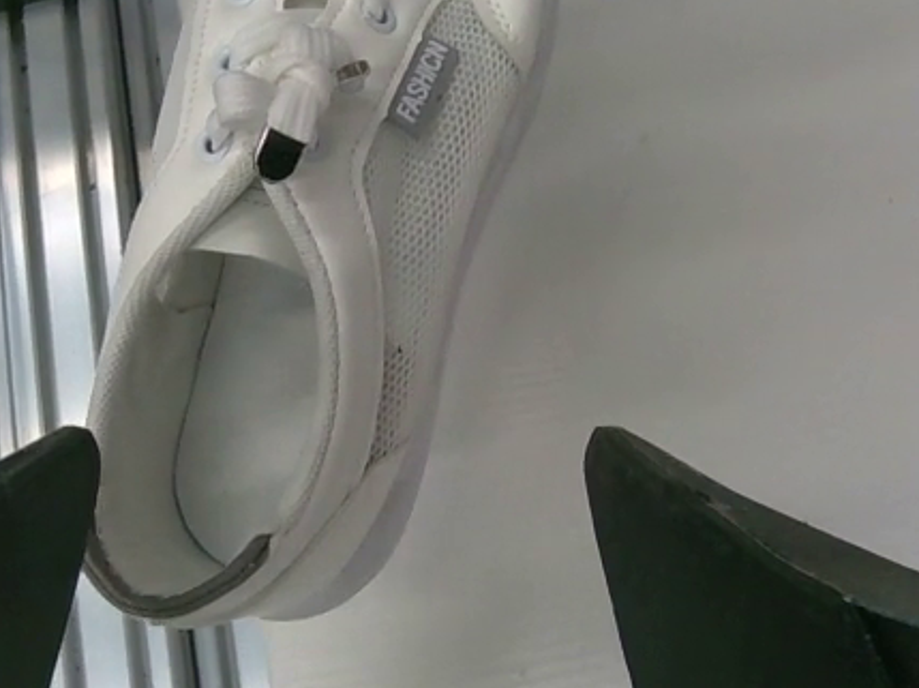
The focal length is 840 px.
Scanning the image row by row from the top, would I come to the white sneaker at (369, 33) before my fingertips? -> Yes.
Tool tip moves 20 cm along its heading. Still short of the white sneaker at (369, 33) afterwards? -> No.
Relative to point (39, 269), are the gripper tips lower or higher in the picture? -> Lower.
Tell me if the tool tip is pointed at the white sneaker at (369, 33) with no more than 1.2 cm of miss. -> No.
